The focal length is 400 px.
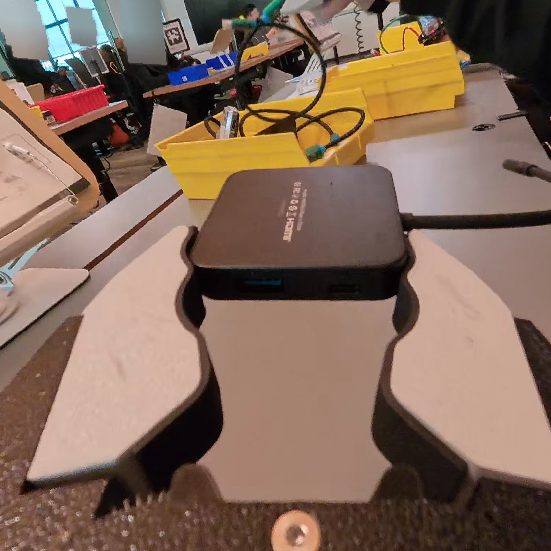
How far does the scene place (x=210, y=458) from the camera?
0.26 meters

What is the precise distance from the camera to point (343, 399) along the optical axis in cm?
26.8

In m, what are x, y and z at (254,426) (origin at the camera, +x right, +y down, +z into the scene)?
(-0.012, 0.101, 0.272)

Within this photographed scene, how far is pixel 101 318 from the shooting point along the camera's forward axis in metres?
0.09

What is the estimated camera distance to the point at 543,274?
1.020 ft

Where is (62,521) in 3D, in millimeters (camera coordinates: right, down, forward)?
(-28, 33, 57)

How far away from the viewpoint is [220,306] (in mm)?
403

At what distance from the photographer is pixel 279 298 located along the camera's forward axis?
4.37 inches

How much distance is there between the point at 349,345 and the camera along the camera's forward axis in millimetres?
308

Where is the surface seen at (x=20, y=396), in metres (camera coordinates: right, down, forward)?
(-0.044, 0.021, 0.074)

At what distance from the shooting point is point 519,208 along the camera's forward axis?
40.1 centimetres

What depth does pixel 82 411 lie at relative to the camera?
0.233ft
